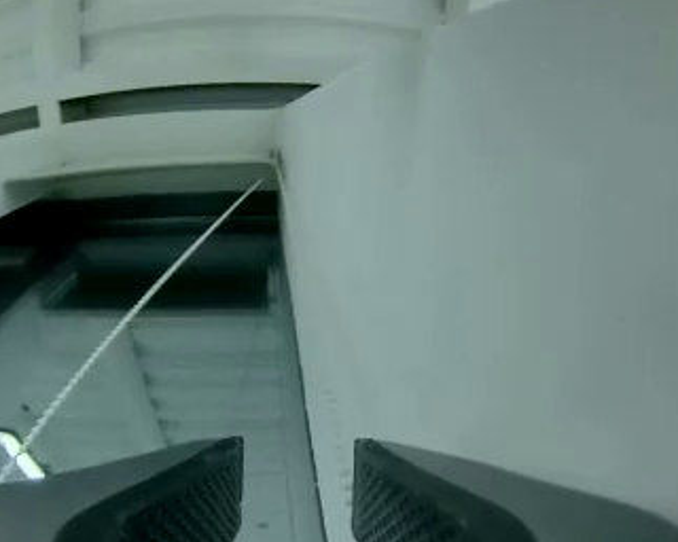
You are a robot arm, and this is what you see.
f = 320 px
How far away from the viewer does the spot at pixel (263, 123) sit? Answer: 97.2 centimetres.
How far away from the viewer does the spot at pixel (62, 37) sit? Answer: 77.9 centimetres.
How far away from the viewer does the spot at pixel (143, 134) sit? Answer: 89.1 centimetres.
